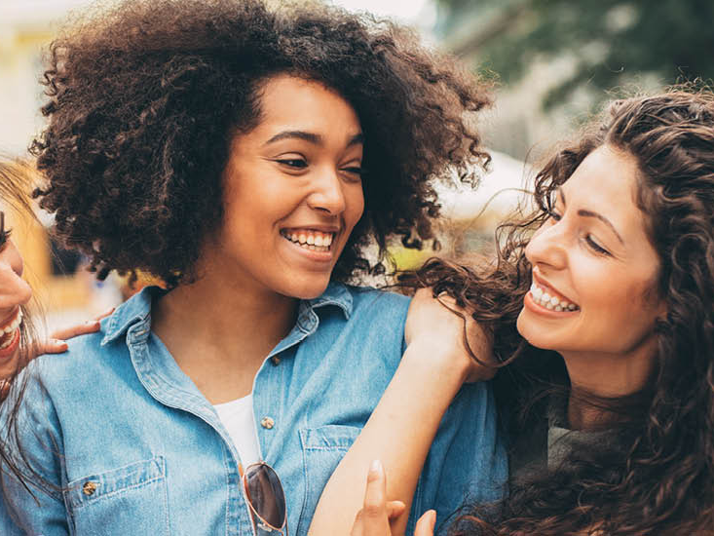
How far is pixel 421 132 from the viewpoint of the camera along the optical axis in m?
2.79

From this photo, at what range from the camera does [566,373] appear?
8.27 ft

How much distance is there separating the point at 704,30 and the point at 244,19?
15.7 meters

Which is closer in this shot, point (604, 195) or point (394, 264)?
point (604, 195)

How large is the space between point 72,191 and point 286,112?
0.64 meters

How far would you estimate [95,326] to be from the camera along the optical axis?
264 centimetres

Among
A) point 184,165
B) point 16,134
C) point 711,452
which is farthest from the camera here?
point 16,134

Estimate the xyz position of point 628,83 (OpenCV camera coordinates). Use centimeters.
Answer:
(69, -47, 266)

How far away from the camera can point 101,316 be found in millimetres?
2853

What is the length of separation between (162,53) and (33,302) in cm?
74

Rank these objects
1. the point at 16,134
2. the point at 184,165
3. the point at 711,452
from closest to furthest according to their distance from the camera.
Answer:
the point at 711,452 → the point at 184,165 → the point at 16,134

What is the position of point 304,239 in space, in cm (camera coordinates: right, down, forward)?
(-13, -7, 252)

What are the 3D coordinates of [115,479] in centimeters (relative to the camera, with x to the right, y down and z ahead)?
(-56, 49, 235)

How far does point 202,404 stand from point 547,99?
16336 mm

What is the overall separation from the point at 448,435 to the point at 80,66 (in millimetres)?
1357

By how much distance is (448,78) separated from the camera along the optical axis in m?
2.94

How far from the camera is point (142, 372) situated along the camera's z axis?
251 cm

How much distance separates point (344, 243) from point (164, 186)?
481 millimetres

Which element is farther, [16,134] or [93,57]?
[16,134]

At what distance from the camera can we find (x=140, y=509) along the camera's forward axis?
91.6 inches

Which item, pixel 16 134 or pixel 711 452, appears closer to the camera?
pixel 711 452

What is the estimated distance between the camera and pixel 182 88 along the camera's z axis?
261cm

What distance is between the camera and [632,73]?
16910 millimetres
